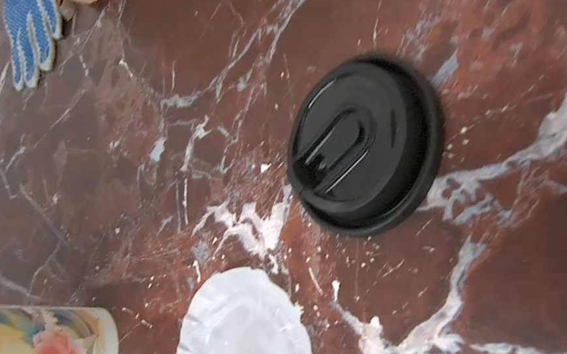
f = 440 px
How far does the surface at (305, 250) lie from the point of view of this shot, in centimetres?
25.5 centimetres
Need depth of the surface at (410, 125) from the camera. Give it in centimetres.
20.6 centimetres
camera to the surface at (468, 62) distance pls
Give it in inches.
8.3 inches
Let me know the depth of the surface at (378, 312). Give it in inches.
8.5 inches
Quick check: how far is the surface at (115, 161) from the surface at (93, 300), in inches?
4.6 inches
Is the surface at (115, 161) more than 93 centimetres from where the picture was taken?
no
